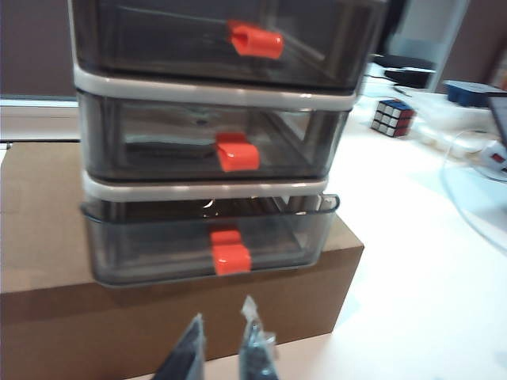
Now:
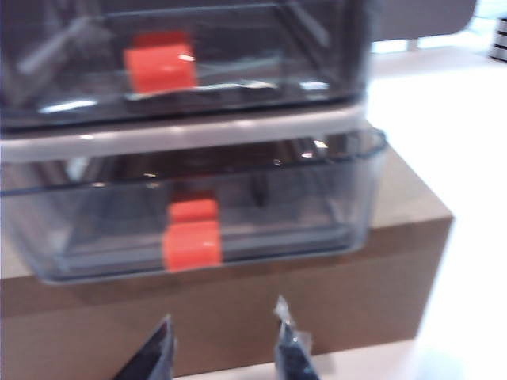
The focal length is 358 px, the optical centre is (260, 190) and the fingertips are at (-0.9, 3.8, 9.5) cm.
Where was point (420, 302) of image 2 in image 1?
[338, 304]
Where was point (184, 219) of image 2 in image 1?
[221, 242]
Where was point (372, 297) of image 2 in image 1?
[311, 300]
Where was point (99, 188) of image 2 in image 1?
[165, 221]
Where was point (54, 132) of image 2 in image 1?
[146, 183]
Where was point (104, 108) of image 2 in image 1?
[183, 171]
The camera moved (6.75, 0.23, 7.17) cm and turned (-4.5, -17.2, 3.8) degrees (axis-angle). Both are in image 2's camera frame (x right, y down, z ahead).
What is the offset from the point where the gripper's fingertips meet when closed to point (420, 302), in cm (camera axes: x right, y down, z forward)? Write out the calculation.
Match in image 1: (338, 304)
Lens distortion: small
With the camera's turn undone = (338, 304) rotated by (4.5, 17.2, -3.8) degrees = (467, 276)
Disparity in x = 467 - 420 = 47 px
Pixels from centre = 467 - 260 = 207 px
Depth = (focal length * move right - pixels from centre * move ahead) / disparity = (358 * 6.75 - 207 * 7.17) / 47 = (2416.5 - 1484.19) / 47 = 932.31 / 47 = 19.8 cm
Right of the camera = (x - centre x) * depth / focal length = (420 - 260) * 19.8 / 358 = 8.8 cm
Down from the camera = (y - centre y) * depth / focal length = (302 - 190) * 19.8 / 358 = 6.2 cm
From the fingertips = (right, down, depth) - fingertips = (8.8, 6.2, 19.8) - (-0.9, 3.8, 9.5) = (9.7, 2.4, 10.3) cm
Would the fingertips close on that exact spot? no
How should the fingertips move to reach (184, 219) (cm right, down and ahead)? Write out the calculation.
Match in image 1: (221, 242)
Lens distortion: small
With the camera's turn undone = (221, 242) rotated by (4.5, 17.2, -3.8) degrees = (332, 213)
Disparity in x = 332 - 184 = 148 px
Pixels from centre = 332 - 260 = 72 px
Depth = (focal length * move right - pixels from centre * move ahead) / disparity = (358 * 6.75 - 72 * 7.17) / 148 = (2416.5 - 516.24) / 148 = 1900.26 / 148 = 12.8 cm
Right of the camera = (x - centre x) * depth / focal length = (184 - 260) * 12.8 / 358 = -2.7 cm
Down from the camera = (y - centre y) * depth / focal length = (219 - 190) * 12.8 / 358 = 1.0 cm
From the fingertips = (right, down, depth) - fingertips = (-2.7, 1.0, 12.8) - (-0.9, 3.8, 9.5) = (-1.8, -2.8, 3.3) cm
Would the fingertips close on that exact spot? no
